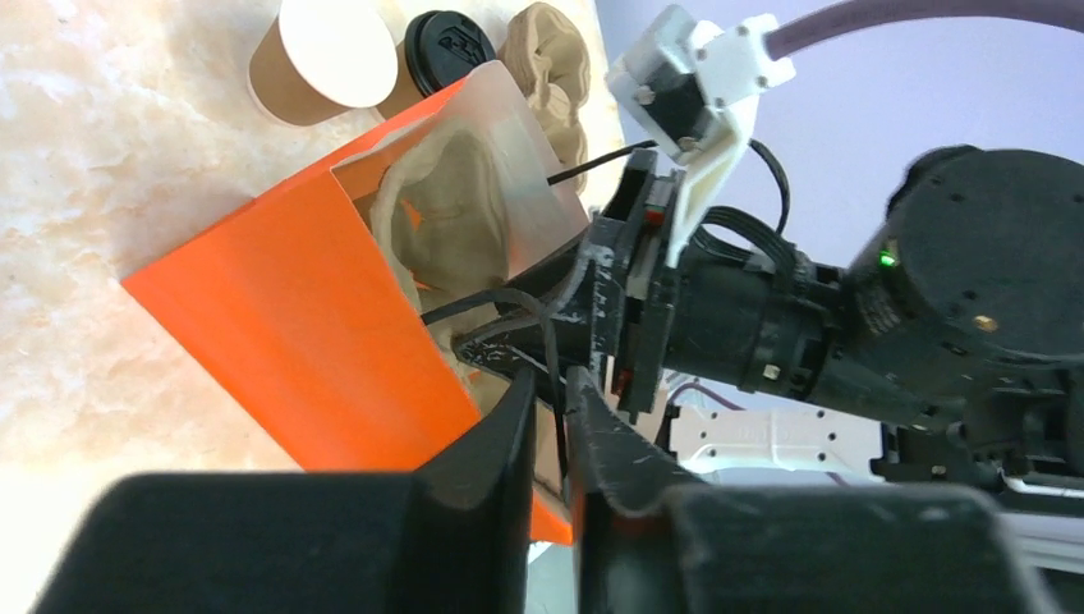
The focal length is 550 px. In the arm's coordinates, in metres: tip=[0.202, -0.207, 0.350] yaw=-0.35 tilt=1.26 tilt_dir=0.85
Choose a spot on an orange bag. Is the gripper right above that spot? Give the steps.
Orange bag: pixel (344, 351)
Where the gripper would land: (172, 408)
Error right in the image ~ 0.027 m
Error up in the image ~ 0.026 m
Image right, in the arm's axes = (cos(yaw), sin(yaw)) = (cos(-0.35), sin(-0.35)) = (0.939, -0.343)
Image up, in the arm's axes = (-sin(yaw), cos(yaw)) = (0.343, 0.939)
Move = error right * image right + error up * image up = 0.027 * (0.939, -0.343) + 0.026 * (0.343, 0.939) = (0.034, 0.015) m
Target = tip + move = (0.202, -0.207) + (0.034, 0.015) = (0.236, -0.192) m
Length of the move = sqrt(0.034**2 + 0.015**2) = 0.037 m
Lined up (within 0.02 m)? 0.037 >= 0.02, so no
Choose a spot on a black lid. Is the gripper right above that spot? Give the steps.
Black lid: pixel (445, 44)
Where the gripper would land: (172, 408)
Error right in the image ~ 0.123 m
Error up in the image ~ 0.295 m
Image right, in the arm's axes = (cos(yaw), sin(yaw)) = (cos(-0.35), sin(-0.35)) = (0.939, -0.343)
Image up, in the arm's axes = (-sin(yaw), cos(yaw)) = (0.343, 0.939)
Move = error right * image right + error up * image up = 0.123 * (0.939, -0.343) + 0.295 * (0.343, 0.939) = (0.217, 0.235) m
Target = tip + move = (0.202, -0.207) + (0.217, 0.235) = (0.419, 0.028) m
Length of the move = sqrt(0.217**2 + 0.235**2) = 0.320 m
Lined up (within 0.02 m)? 0.320 >= 0.02, so no
